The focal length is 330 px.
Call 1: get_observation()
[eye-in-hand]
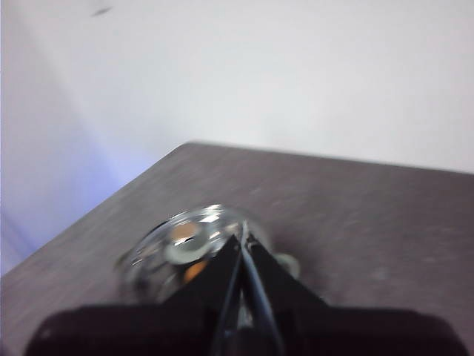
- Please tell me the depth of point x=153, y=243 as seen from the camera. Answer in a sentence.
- From the viewpoint of this photo, point x=153, y=243 is 56.1 cm away.
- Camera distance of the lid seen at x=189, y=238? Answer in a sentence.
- In camera coordinates, the lid seen at x=189, y=238 has a depth of 46.7 cm.
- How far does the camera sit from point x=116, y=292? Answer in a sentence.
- The distance from the camera to point x=116, y=292 is 67.9 cm.
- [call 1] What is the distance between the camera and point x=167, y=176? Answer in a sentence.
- Point x=167, y=176 has a depth from the camera of 101.5 cm.
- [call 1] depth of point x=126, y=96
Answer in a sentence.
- The distance from the camera to point x=126, y=96 is 124.5 cm.
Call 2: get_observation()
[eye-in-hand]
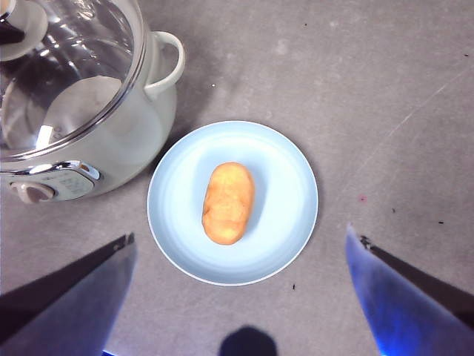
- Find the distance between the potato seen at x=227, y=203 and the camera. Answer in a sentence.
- The camera sees the potato seen at x=227, y=203 at a depth of 35.5 cm.
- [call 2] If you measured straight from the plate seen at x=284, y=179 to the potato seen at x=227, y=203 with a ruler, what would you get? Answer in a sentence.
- In the real scene, the plate seen at x=284, y=179 and the potato seen at x=227, y=203 are separated by 9.5 cm, point to point.
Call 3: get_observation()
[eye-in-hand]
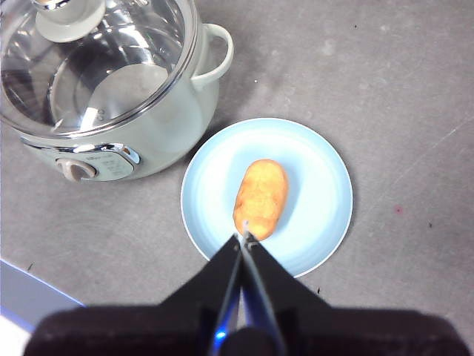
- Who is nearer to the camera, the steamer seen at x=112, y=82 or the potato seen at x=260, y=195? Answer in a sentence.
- Of the steamer seen at x=112, y=82 and the potato seen at x=260, y=195, the shallower in depth is the potato.
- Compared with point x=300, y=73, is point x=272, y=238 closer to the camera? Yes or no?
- Yes
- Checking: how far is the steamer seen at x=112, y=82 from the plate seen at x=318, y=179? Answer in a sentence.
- As the crow flies, the steamer seen at x=112, y=82 to the plate seen at x=318, y=179 is 31.5 cm.
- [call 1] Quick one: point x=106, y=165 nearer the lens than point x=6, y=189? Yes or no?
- No
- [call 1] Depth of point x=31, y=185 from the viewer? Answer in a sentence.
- From the lens, point x=31, y=185 is about 134.3 cm away.
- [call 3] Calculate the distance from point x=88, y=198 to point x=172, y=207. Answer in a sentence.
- The estimated distance from point x=172, y=207 to point x=88, y=198 is 11.3 cm.
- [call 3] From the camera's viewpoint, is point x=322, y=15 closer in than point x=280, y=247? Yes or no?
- No
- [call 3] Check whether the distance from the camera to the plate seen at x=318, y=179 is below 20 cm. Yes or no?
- No
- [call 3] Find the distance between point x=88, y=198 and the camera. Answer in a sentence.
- The estimated depth of point x=88, y=198 from the camera is 43.9 cm.
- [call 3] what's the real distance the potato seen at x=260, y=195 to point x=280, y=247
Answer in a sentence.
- The actual distance between the potato seen at x=260, y=195 and point x=280, y=247 is close to 7.4 cm.
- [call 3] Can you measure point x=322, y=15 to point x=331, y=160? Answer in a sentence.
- Going straight from point x=322, y=15 to point x=331, y=160 covers 24.4 cm.
